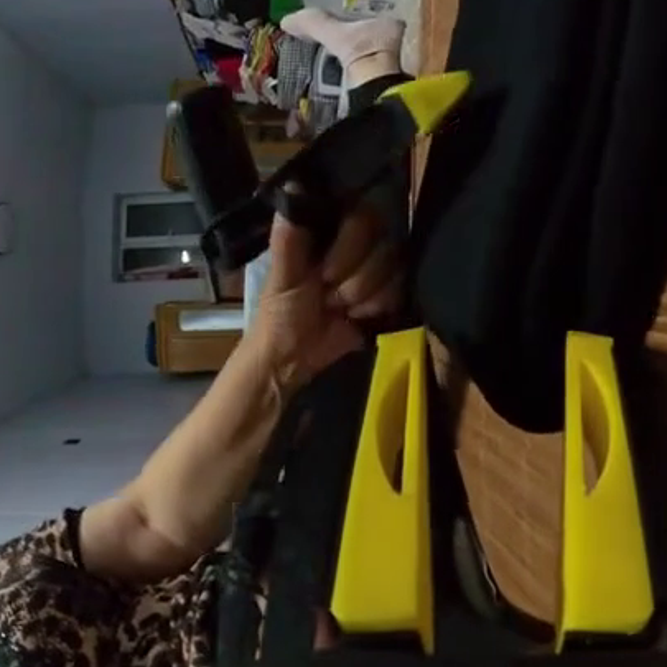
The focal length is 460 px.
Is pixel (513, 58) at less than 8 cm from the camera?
Nope.
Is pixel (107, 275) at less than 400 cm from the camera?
Nope.
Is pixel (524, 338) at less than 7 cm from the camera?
Nope.
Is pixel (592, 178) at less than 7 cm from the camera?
Nope.
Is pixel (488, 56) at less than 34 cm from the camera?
Yep.
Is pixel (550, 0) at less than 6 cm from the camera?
Nope.
